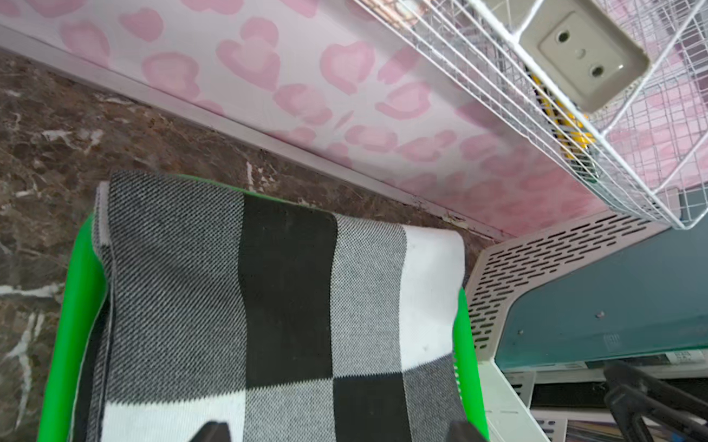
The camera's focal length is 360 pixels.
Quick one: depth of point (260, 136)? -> 440 mm
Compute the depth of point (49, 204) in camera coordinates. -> 286 mm
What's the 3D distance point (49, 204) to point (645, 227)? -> 627 mm
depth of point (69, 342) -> 187 mm
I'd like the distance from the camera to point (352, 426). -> 262 mm
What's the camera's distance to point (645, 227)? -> 459 mm
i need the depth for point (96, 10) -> 298 mm
